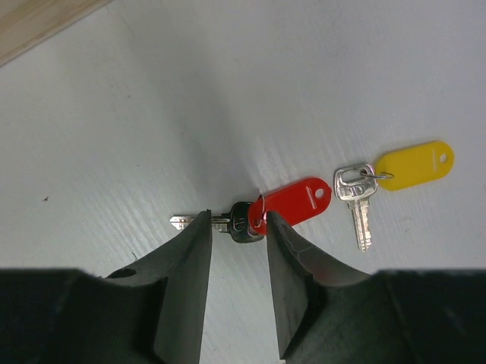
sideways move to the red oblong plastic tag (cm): right: 3.3
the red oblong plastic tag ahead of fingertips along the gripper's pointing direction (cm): 1.5
